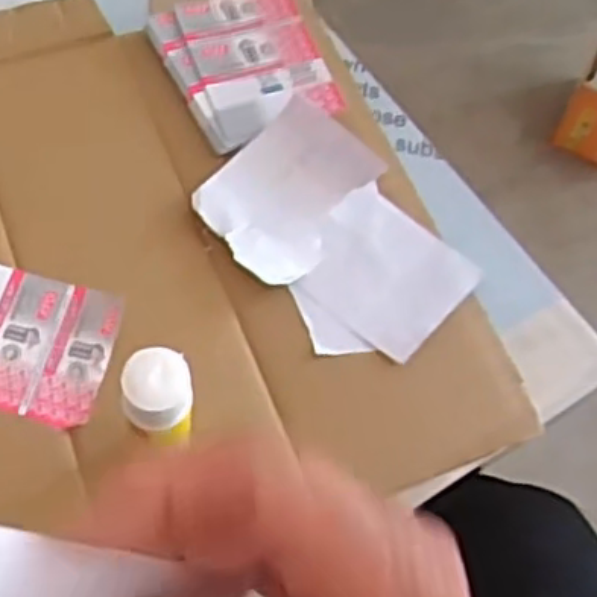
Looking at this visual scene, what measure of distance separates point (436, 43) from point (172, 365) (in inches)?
39.21

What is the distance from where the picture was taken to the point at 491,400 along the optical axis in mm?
509

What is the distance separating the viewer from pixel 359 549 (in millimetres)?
190

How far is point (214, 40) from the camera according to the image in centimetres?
58.7

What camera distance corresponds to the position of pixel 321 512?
0.628 ft

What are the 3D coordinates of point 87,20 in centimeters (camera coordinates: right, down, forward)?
(-13.5, -17.9, 58.9)

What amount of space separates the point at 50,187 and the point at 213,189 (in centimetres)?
9.6

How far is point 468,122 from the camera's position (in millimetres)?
1145

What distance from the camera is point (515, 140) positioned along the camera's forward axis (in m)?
1.161

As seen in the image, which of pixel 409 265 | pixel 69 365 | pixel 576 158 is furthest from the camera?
pixel 576 158

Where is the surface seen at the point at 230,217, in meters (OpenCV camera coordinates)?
(-0.039, -0.045, 0.528)

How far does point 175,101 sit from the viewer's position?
1.892ft

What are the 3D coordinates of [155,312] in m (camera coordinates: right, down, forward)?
(-0.077, 0.007, 0.506)

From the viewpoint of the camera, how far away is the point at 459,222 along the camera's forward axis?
575 millimetres

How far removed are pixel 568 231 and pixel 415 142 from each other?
0.565 meters

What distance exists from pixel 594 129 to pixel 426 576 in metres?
1.017

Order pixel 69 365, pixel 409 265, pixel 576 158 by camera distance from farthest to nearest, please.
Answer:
pixel 576 158
pixel 409 265
pixel 69 365

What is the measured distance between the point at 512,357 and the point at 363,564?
349 millimetres

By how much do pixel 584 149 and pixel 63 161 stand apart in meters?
0.768

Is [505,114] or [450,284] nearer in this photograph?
[450,284]

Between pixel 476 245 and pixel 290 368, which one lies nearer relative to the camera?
pixel 290 368

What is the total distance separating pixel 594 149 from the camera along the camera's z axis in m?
1.131

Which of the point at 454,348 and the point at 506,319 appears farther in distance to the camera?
the point at 506,319
